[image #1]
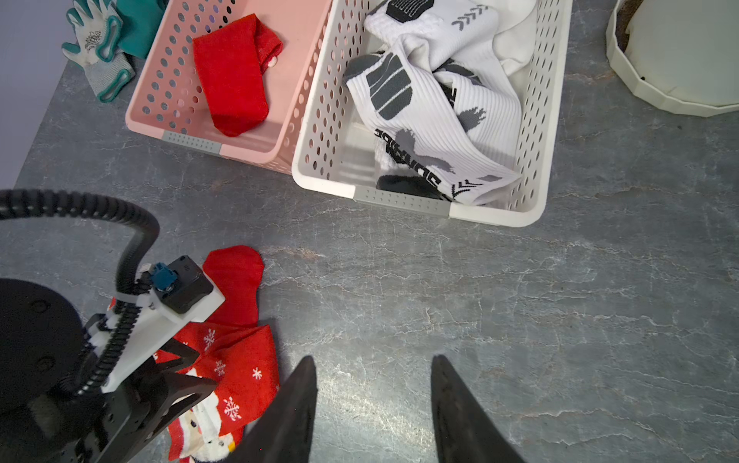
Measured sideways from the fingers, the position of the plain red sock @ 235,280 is 170 mm to the left.
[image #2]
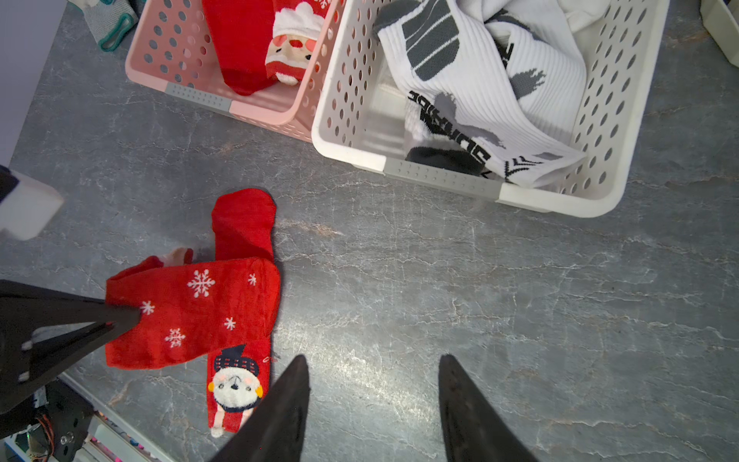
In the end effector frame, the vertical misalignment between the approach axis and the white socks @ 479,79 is 92 mm up.
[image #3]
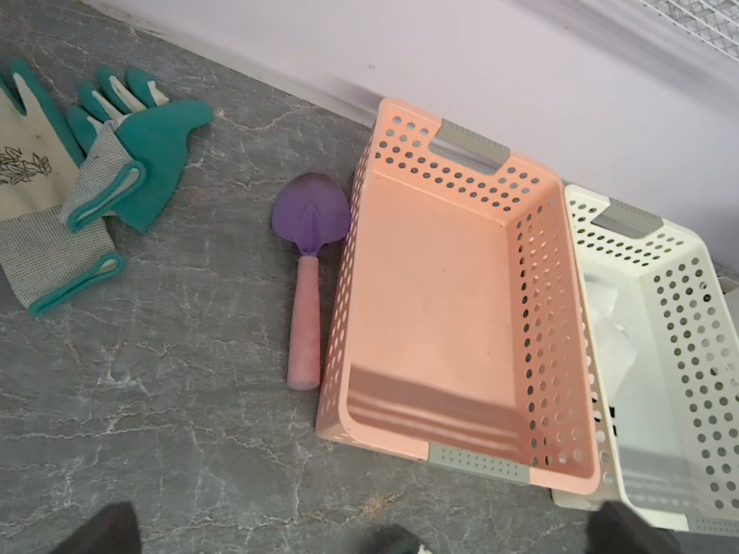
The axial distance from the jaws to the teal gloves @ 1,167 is 275 mm.
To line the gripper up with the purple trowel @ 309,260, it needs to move 38 mm to the left.
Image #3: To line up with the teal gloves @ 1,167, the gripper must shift left.
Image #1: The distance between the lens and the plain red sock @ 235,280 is 321 mm.
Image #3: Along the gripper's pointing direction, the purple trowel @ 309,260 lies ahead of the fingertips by 293 mm.
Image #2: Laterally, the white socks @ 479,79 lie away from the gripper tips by 82 mm to the right.
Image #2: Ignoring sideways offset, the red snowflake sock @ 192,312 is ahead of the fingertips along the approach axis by 112 mm.
